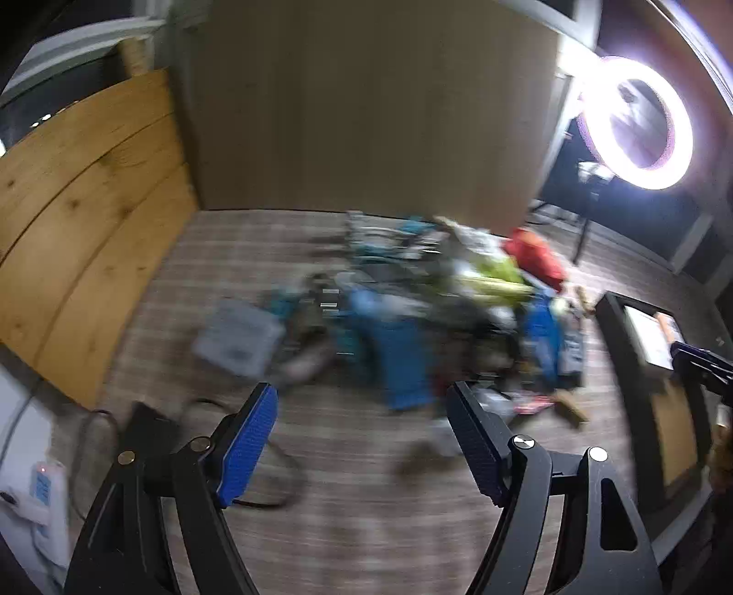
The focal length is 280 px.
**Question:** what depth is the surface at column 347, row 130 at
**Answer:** 13.3 in

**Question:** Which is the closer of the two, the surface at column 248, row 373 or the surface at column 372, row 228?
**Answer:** the surface at column 248, row 373

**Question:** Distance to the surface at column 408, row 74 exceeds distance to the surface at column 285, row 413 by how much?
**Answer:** 2.1 in

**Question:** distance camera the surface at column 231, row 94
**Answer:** 11.4 in

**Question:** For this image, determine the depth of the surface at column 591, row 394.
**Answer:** 10.3 in

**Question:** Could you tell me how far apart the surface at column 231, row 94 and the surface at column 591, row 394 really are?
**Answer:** 25.5 in

